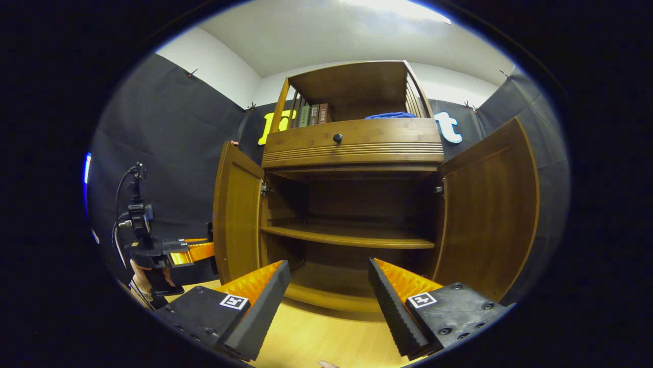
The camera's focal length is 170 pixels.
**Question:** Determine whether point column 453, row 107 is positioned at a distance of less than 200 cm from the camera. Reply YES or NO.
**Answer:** YES

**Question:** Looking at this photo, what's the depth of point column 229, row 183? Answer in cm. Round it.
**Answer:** It's roughly 33 cm from the lens.

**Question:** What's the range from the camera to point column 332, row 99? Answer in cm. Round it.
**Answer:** It's about 79 cm away.

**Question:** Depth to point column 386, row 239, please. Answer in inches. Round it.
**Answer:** 17 in, roughly.

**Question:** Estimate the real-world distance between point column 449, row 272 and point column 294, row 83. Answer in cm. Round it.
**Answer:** Close to 100 cm.

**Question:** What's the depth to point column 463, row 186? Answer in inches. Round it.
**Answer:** About 9 in.

